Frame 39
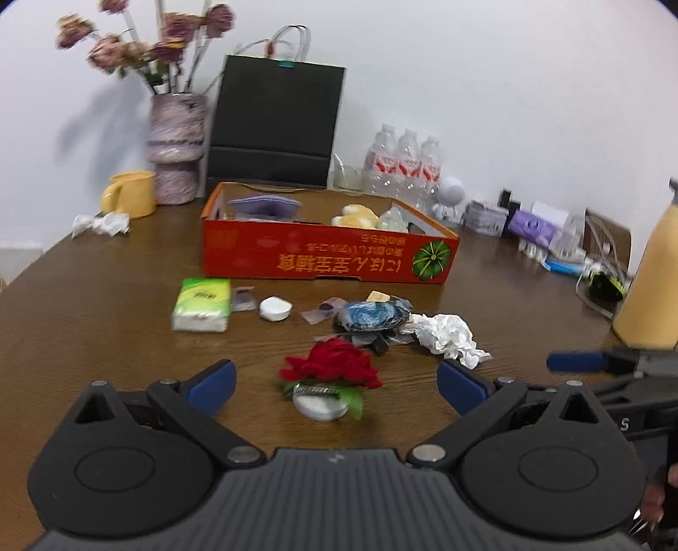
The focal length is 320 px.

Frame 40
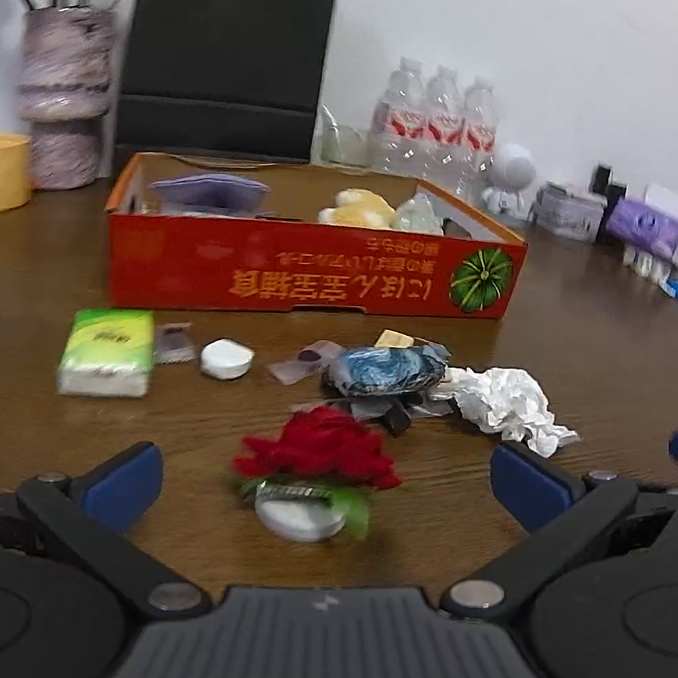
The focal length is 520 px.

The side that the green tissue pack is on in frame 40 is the left.
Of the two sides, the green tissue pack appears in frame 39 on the left.
